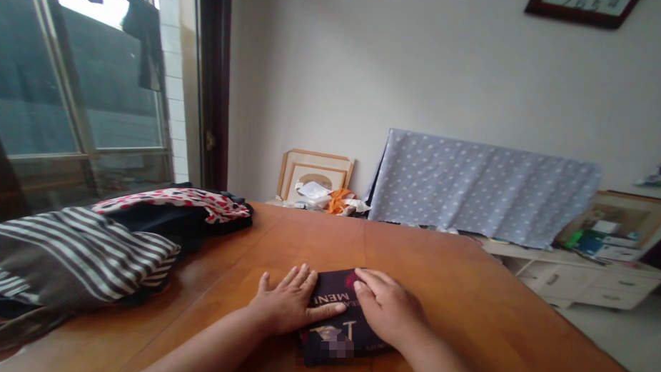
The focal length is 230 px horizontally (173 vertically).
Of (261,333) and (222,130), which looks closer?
(261,333)

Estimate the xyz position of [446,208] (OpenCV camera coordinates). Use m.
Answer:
(0.760, 0.201, 1.423)

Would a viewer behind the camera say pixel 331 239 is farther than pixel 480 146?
No

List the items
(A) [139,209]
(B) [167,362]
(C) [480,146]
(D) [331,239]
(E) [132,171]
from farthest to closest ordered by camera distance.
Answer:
(E) [132,171]
(C) [480,146]
(D) [331,239]
(A) [139,209]
(B) [167,362]

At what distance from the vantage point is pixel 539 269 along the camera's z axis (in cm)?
142.0

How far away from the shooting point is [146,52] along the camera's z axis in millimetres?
1980

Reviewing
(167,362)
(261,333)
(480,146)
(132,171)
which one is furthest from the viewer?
(132,171)

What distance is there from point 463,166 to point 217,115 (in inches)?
56.70

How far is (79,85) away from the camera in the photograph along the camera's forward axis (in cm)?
212.4

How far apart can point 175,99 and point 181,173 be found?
1.787ft

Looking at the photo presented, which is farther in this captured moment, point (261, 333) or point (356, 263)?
point (356, 263)

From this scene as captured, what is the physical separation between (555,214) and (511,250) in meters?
0.42

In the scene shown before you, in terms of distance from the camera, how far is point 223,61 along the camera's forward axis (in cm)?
130.5

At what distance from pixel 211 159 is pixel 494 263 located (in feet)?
4.99

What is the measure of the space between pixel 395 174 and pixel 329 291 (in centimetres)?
111.5

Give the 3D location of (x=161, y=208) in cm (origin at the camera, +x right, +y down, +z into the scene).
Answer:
(-38.4, 7.3, 54.7)

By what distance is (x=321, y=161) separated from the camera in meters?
1.63

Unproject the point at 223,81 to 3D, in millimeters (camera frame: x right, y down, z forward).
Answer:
(-545, -703, 1331)

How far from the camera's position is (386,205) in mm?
1412

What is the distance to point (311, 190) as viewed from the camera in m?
1.60

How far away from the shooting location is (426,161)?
1345mm

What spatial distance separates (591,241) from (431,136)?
165.9 centimetres

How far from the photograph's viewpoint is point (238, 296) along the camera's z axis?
38.2 cm
